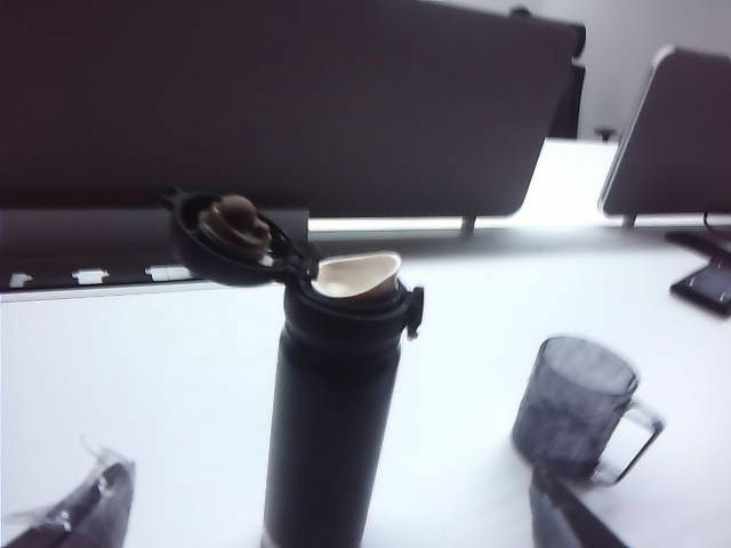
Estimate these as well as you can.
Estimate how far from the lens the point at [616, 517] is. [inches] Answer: Roughly 15.8 in.
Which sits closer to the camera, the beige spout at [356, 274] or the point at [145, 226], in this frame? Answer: The beige spout at [356, 274].
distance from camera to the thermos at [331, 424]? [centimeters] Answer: Roughly 25.2 cm.
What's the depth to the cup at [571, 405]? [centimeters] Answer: Roughly 39.3 cm.
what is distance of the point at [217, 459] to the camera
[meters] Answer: Roughly 0.390 m.
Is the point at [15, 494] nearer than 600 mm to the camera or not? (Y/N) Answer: Y.
